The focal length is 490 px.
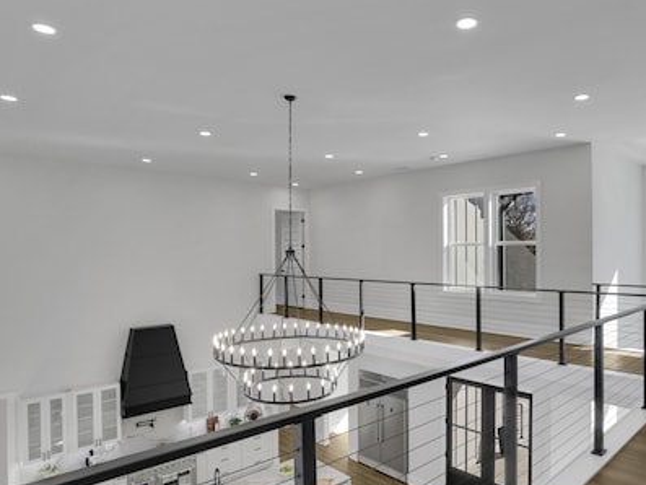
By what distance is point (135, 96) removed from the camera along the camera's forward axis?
4.45 m

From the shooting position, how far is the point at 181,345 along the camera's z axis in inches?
338

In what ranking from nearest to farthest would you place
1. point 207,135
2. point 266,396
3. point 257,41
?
point 257,41 → point 266,396 → point 207,135

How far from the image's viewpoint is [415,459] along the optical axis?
7292 mm

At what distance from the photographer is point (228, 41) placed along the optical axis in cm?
324

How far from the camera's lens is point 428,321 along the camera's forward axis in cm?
780

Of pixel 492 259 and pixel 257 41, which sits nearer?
pixel 257 41

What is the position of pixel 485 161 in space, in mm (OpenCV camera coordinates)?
(2409, -1184, 6943)

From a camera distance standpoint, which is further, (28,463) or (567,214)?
(28,463)

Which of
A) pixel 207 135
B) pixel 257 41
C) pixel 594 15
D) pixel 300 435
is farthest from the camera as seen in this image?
pixel 207 135

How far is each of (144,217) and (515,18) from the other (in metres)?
6.91

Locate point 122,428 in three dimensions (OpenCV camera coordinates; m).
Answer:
(-3.05, 2.91, 8.08)

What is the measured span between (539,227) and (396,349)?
2568 mm

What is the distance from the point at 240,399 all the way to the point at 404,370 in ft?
12.3

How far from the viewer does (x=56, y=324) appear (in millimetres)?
7574

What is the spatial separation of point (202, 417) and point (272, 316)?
2.09 m

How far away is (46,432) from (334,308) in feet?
16.2

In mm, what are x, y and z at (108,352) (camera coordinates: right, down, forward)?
(-3198, 1678, 7942)

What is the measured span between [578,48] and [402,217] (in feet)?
17.2

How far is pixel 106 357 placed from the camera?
7.93 meters

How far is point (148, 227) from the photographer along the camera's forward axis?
27.5ft

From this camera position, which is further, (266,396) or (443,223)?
(443,223)

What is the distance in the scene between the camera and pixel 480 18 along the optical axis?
2.74 m
